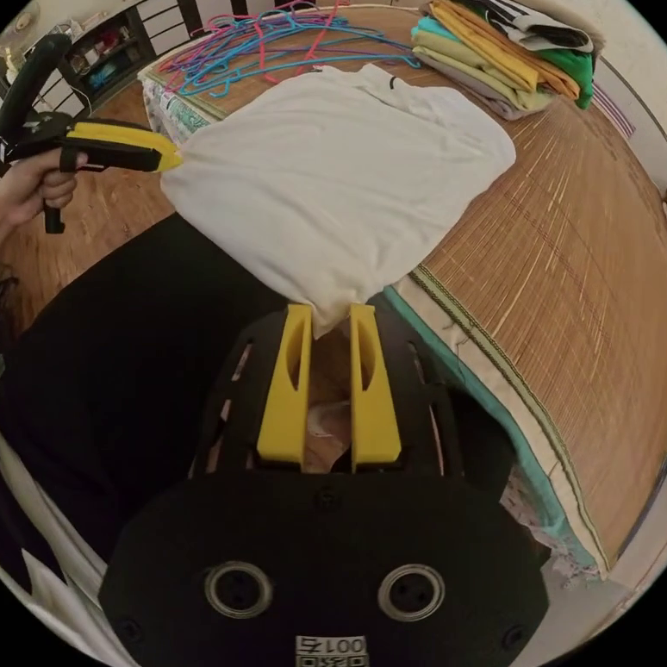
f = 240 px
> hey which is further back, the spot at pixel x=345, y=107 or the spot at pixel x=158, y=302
The spot at pixel x=345, y=107
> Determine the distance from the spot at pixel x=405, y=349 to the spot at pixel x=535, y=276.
24.0 centimetres
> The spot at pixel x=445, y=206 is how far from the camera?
18.1 centimetres
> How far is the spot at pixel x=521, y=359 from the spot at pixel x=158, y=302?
32.8 centimetres
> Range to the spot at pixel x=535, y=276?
21.0 centimetres
